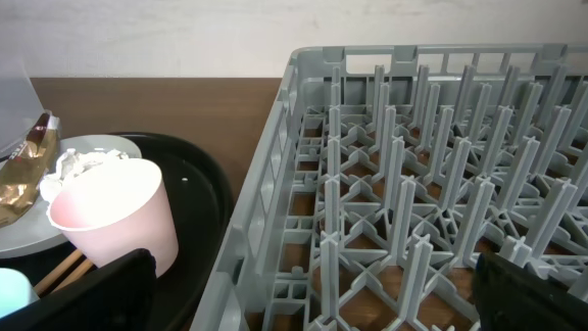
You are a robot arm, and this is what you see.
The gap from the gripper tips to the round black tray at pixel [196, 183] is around 32cm.
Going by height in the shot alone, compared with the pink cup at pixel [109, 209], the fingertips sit lower.
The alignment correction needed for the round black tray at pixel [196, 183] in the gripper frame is 14cm left and 13cm down.
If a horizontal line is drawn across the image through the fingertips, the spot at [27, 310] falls below it.
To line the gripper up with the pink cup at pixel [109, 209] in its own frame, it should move 17cm left and 10cm down.
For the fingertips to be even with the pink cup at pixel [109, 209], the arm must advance 16cm.
